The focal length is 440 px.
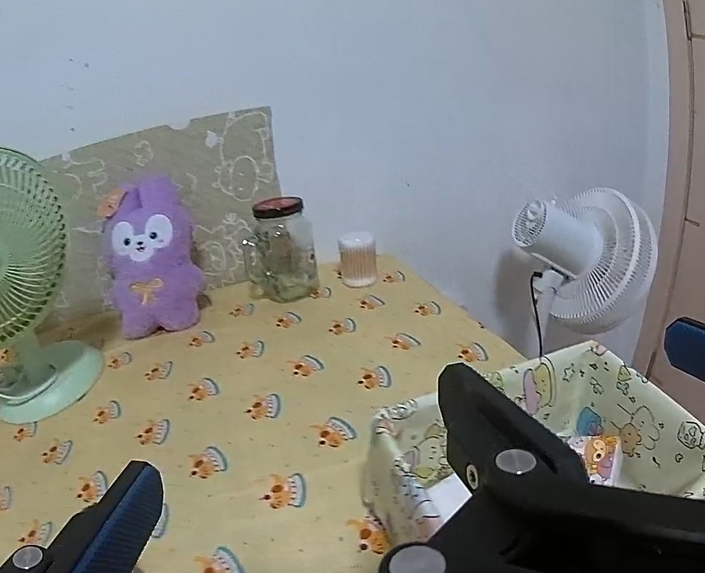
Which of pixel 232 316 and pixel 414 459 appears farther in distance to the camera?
pixel 232 316

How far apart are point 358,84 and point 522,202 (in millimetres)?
428

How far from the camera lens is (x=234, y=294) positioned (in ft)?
2.224

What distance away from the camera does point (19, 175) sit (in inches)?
13.29

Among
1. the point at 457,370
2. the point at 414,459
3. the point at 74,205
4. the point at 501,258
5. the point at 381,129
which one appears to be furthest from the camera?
the point at 501,258

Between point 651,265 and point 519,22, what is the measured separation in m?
0.526

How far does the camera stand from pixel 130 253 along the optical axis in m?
0.548

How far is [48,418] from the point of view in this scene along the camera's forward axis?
416 mm

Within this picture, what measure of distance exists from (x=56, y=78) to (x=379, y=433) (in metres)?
0.648

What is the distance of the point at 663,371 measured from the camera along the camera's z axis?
1103mm

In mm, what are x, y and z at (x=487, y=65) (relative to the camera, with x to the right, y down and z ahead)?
(256, -425, 738)

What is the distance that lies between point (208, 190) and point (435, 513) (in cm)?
59.0

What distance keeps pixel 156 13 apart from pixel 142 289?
0.416m

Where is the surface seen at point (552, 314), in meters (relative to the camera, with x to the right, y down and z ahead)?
(0.386, 0.046, 0.794)

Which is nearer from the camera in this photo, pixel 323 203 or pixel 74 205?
pixel 74 205

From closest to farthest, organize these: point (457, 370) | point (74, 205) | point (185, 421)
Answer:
point (457, 370), point (185, 421), point (74, 205)

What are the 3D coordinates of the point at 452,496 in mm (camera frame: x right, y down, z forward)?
(70, 140, 271)

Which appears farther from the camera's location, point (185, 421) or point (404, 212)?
point (404, 212)

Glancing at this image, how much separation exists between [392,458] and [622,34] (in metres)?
1.146

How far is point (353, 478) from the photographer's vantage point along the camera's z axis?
13.08 inches

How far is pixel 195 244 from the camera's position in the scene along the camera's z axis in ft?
2.192

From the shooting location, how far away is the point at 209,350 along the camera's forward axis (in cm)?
53.1

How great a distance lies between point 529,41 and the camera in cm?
74.8
